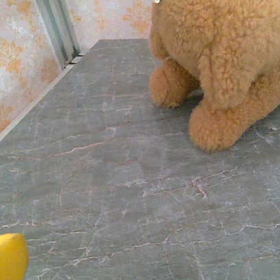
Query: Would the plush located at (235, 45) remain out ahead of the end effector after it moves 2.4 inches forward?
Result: Yes.
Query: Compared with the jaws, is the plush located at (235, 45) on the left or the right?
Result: Right.
